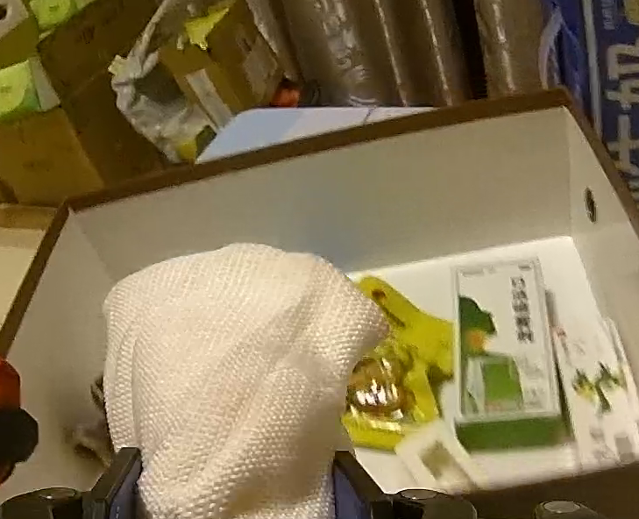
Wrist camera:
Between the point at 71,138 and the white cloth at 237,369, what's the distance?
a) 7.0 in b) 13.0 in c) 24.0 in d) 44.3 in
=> d
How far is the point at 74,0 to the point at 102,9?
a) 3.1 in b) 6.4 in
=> b
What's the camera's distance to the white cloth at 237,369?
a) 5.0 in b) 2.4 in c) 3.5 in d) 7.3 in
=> a
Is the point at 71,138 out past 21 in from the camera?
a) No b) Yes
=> b
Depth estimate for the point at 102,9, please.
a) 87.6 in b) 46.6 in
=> b
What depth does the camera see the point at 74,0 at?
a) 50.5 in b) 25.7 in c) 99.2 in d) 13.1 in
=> a
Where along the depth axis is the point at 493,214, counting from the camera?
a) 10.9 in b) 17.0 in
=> b
